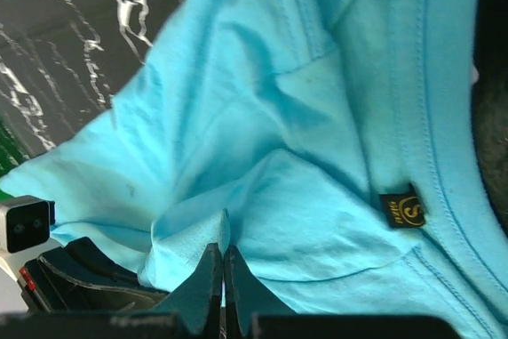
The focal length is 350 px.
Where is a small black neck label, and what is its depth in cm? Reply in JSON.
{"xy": [402, 208], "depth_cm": 13.8}
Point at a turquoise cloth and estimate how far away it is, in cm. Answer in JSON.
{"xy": [280, 108], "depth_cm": 14.1}
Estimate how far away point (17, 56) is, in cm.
27.8
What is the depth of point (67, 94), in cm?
26.7
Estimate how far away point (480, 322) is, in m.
0.150
